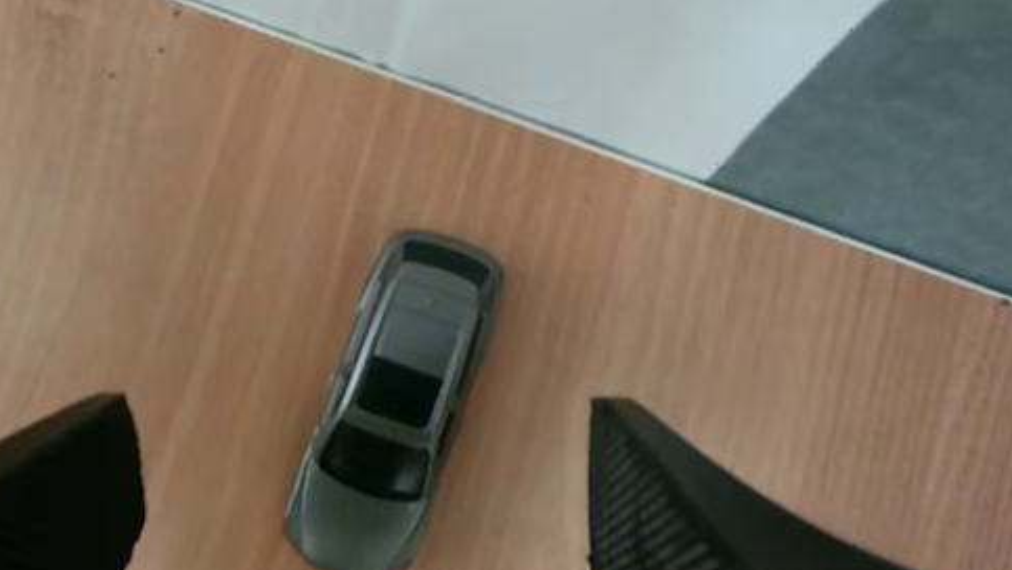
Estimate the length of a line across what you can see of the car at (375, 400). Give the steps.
Physical span ≈ 2.6 cm
Endpoints: (329, 385), (458, 428)
Span in the image = √((458 - 329)² + (428 - 385)²) = 136 px
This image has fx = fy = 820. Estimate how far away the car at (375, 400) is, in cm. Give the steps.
Depth = focal length × physical span / span in the image = 820 × 2.6 / 136 = 15.7 cm
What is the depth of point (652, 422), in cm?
10.4
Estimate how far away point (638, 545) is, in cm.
9.5
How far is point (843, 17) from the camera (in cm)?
13.2
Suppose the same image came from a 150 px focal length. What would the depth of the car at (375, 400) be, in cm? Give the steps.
Depth = focal length × physical span / span in the image = 150 × 2.6 / 136 = 2.9 cm
